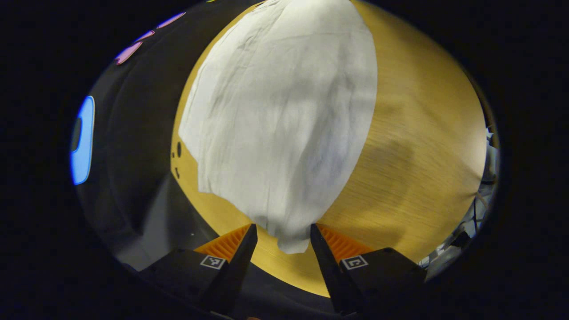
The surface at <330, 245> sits 8.3 cm from the camera.
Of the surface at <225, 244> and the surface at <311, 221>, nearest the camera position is the surface at <225, 244>.
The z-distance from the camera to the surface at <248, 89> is 15.3 cm.
